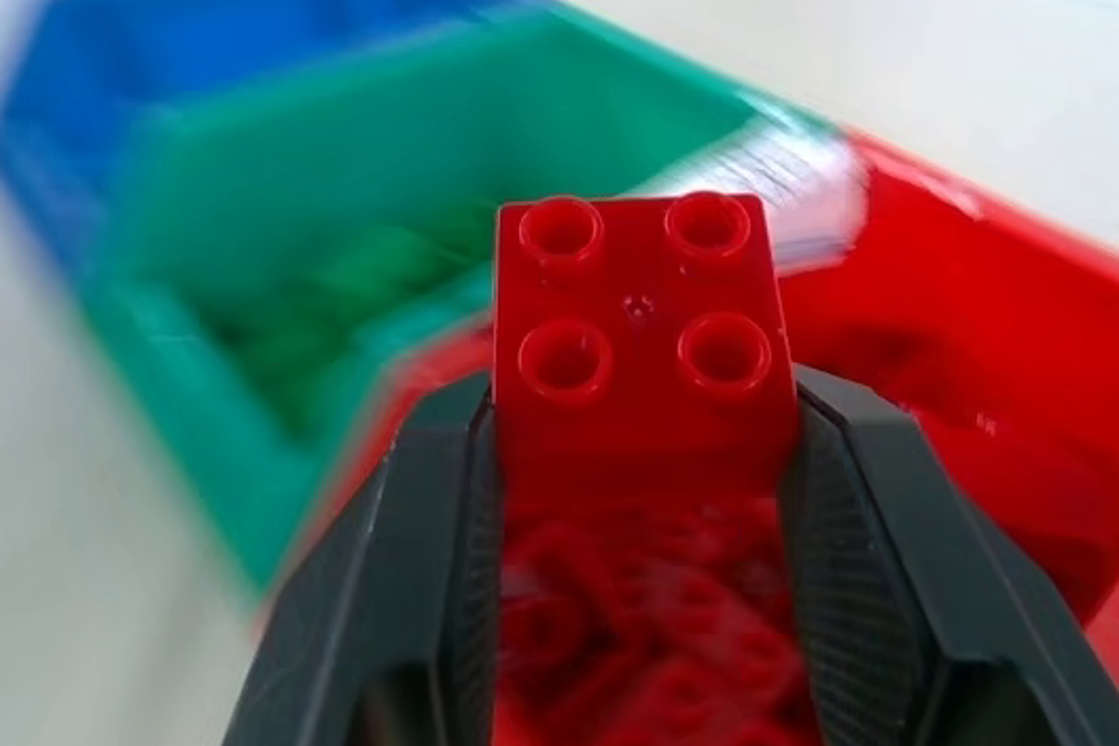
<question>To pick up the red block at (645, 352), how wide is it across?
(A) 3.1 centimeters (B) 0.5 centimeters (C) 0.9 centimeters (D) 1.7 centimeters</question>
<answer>A</answer>
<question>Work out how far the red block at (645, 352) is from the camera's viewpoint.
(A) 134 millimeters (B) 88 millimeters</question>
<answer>B</answer>
